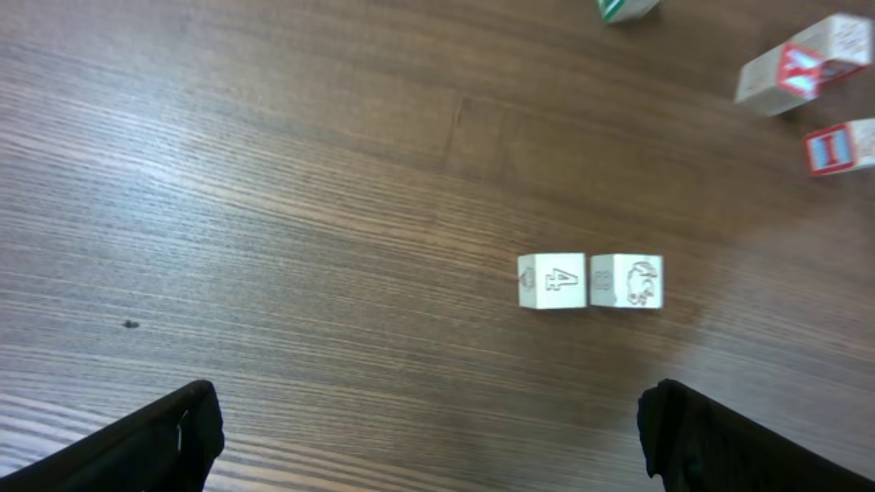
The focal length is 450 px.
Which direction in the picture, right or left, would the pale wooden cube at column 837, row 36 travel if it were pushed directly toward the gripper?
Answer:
left
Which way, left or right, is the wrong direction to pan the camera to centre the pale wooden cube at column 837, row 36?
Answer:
left
